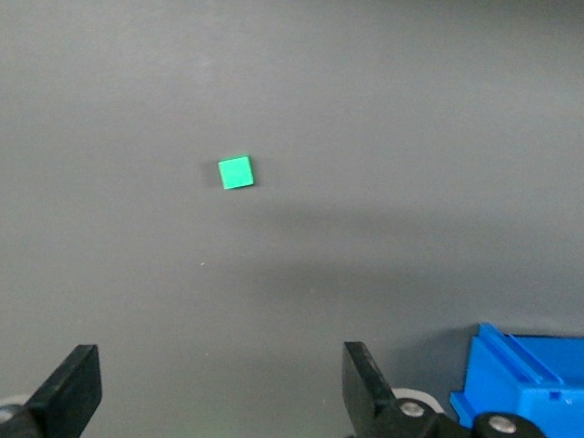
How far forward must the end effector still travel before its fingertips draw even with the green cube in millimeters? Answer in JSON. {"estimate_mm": 384}
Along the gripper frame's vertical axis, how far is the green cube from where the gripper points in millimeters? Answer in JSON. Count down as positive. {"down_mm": -84}
